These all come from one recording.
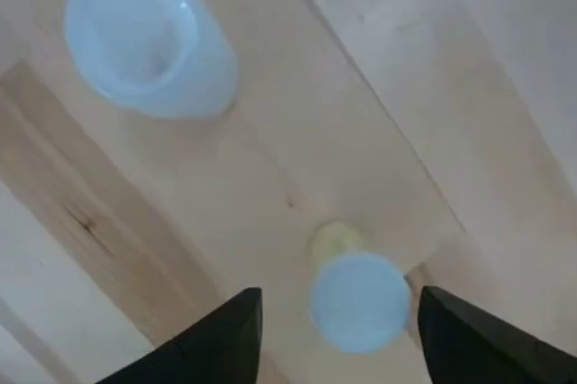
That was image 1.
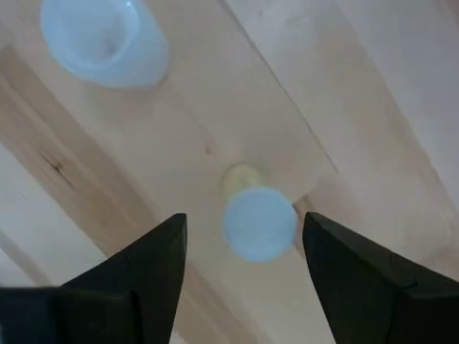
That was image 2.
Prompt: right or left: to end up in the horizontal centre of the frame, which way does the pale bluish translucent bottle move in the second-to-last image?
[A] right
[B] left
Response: [A]

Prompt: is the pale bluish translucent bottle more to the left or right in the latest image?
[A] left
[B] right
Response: [A]

